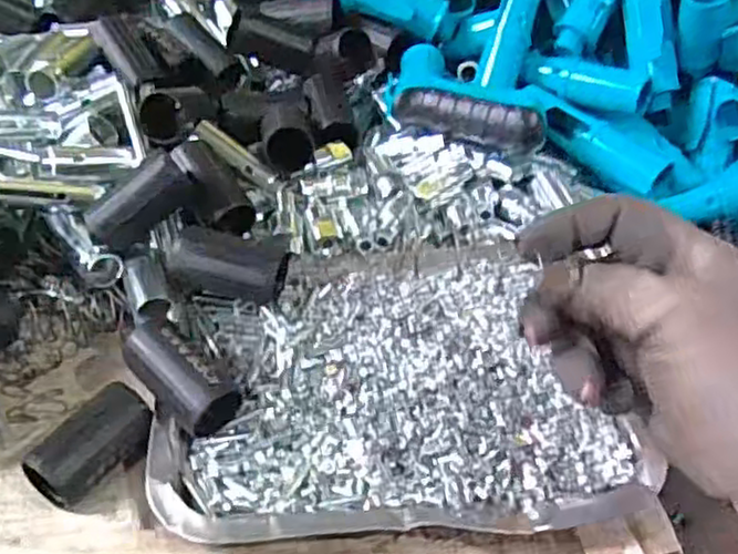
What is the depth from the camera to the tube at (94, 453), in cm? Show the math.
Edge pixels: (38, 492), (145, 402)
Physical size across the line of sight ≈ 6.9 cm
Size in the image = √((145 - 38)² + (492 - 402)²) = 140 px
Focal length ≈ 770 px
Depth = focal length × physical size / size in the image = 770 × 6.9 / 140 = 38.0 cm
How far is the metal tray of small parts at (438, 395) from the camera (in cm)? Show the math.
Edge pixels: (144, 480), (667, 464)
Physical size across the line of sight ≈ 28.7 cm
Size in the image = √((667 - 144)² + (480 - 464)²) = 523 px
Depth = focal length × physical size / size in the image = 770 × 28.7 / 523 = 42.3 cm
